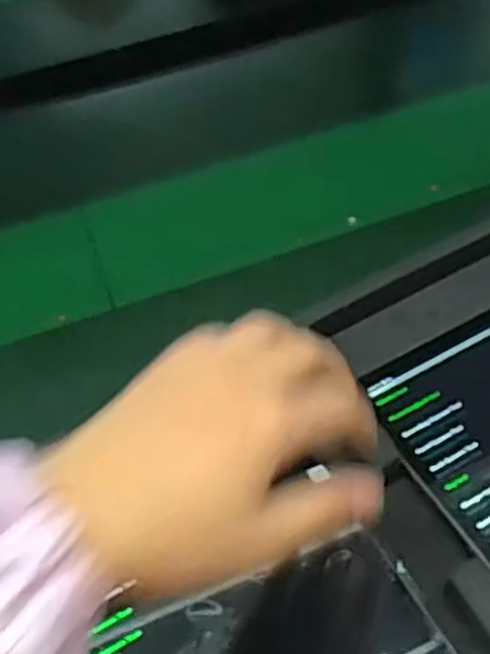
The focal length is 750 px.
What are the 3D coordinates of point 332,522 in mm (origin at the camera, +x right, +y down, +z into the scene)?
(33, 73, 277)

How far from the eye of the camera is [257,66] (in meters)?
0.902

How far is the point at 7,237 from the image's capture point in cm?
61.5

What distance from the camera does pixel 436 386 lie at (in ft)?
1.475

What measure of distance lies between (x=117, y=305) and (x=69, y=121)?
12.55 inches

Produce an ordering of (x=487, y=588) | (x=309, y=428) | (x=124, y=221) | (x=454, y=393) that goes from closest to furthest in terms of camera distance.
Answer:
(x=309, y=428), (x=487, y=588), (x=454, y=393), (x=124, y=221)

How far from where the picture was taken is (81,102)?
78.0 centimetres

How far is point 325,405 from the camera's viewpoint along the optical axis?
287mm

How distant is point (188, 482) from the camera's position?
9.75 inches

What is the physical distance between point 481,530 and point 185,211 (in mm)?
352

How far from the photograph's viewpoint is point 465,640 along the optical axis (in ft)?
1.212

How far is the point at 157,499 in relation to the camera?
242 millimetres

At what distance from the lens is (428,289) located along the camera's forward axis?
0.504 metres

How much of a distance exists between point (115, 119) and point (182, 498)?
0.645 m

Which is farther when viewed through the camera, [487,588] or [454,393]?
[454,393]

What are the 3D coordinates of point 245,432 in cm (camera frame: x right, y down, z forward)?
(0.1, 3.7, 26.0)

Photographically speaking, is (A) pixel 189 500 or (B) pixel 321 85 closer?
(A) pixel 189 500

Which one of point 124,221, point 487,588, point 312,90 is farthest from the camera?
point 312,90

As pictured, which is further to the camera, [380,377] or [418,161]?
[418,161]

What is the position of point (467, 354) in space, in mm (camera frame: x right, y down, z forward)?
(139, 17, 460)

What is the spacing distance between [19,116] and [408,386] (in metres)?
0.506

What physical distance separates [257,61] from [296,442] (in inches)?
28.40

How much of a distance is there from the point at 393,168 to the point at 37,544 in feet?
1.625
